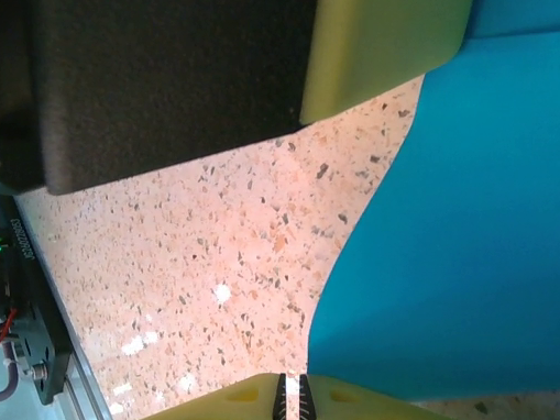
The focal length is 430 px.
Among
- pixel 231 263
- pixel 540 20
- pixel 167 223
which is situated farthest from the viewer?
pixel 167 223

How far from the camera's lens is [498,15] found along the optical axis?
74 mm

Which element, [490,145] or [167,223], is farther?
[167,223]

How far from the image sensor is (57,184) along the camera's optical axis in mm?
56

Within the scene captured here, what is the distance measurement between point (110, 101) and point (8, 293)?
30.8 cm

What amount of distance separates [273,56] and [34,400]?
1.250 feet

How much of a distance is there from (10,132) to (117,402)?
192 millimetres

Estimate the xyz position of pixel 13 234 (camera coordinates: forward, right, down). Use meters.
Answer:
(0.314, -0.194, 0.018)

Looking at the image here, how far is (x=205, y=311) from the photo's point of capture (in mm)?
147

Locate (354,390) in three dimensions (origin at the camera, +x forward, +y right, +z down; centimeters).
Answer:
(7.7, 1.4, 3.3)

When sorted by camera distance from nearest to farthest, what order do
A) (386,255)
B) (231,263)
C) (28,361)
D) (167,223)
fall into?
1. (386,255)
2. (231,263)
3. (167,223)
4. (28,361)

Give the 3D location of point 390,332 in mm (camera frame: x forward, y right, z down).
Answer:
(93, 24, 27)

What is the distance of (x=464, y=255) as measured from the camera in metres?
0.082

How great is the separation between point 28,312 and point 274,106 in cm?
31.0

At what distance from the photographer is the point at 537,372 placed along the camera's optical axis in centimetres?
7.3

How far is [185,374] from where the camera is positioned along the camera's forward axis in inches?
6.33

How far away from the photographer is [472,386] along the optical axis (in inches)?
3.21

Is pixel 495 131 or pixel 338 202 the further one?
pixel 338 202

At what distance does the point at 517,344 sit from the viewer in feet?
0.247

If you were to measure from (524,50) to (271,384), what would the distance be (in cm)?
7.4

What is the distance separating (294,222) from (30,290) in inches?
9.69

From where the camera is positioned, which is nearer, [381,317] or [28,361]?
[381,317]

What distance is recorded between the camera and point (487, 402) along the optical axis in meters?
0.079
